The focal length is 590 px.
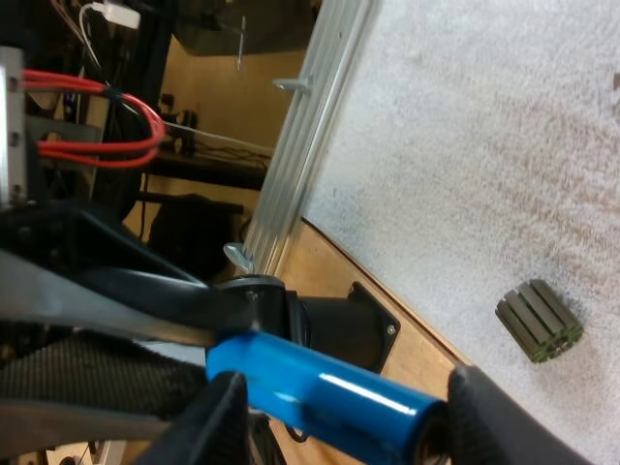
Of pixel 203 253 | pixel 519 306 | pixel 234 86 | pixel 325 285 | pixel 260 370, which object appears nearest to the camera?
pixel 260 370

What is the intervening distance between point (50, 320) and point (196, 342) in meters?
0.04

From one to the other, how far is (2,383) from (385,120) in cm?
46.3

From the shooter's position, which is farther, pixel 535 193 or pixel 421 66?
pixel 421 66

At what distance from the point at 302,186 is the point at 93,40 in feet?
2.20

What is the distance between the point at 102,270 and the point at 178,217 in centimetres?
212.1

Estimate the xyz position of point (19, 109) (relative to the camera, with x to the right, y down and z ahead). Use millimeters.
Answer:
(-87, -39, 174)

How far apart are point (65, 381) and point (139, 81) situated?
98.3cm

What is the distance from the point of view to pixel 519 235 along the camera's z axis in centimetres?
43.5

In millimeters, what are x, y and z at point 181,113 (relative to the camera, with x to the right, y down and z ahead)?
(-645, -610, 2808)

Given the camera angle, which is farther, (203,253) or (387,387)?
(203,253)

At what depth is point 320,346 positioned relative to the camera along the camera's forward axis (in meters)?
0.50

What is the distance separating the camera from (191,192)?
2.44 m

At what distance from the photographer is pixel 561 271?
405 millimetres

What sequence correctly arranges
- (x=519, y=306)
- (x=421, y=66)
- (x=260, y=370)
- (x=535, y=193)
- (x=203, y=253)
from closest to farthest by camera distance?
(x=260, y=370) < (x=519, y=306) < (x=535, y=193) < (x=421, y=66) < (x=203, y=253)

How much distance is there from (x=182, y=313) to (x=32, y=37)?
0.326 feet

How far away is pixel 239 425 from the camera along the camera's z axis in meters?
0.10

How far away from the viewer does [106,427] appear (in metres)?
0.16

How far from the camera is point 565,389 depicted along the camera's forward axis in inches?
15.56

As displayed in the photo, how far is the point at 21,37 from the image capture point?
0.17 metres

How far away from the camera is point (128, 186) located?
1.10 meters

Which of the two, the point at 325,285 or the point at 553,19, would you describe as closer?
the point at 553,19

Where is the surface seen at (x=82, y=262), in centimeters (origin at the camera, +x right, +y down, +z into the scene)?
(-7.3, 0.6, 18.3)
